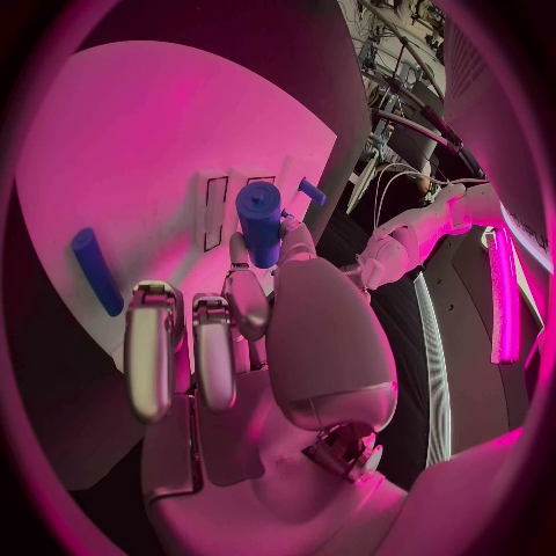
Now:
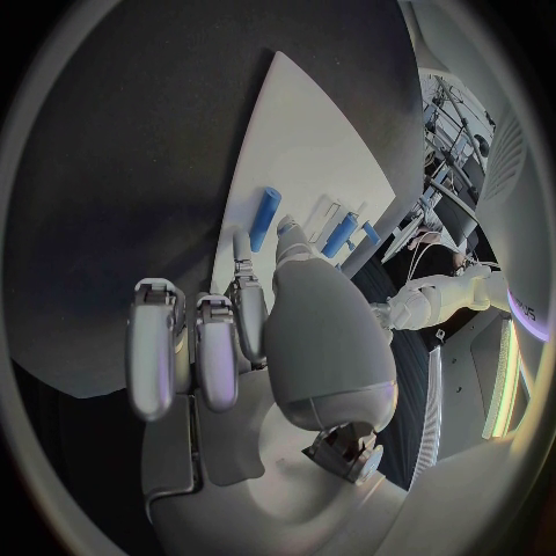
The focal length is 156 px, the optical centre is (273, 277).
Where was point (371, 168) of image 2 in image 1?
[276, 103]
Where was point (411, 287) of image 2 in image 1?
[380, 236]
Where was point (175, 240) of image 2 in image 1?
[46, 343]
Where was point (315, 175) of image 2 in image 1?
[157, 159]
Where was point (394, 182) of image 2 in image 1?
[329, 118]
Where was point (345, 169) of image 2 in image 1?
[219, 120]
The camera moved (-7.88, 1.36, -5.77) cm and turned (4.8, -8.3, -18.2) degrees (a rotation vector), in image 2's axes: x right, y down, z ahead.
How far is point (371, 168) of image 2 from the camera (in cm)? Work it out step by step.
Same point in image 1: (276, 103)
Lens distortion: too large to triangulate
Depth: about 17.2 cm
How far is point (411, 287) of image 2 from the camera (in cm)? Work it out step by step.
Same point in image 1: (380, 236)
Lens distortion: too large to triangulate
Depth: about 33.2 cm
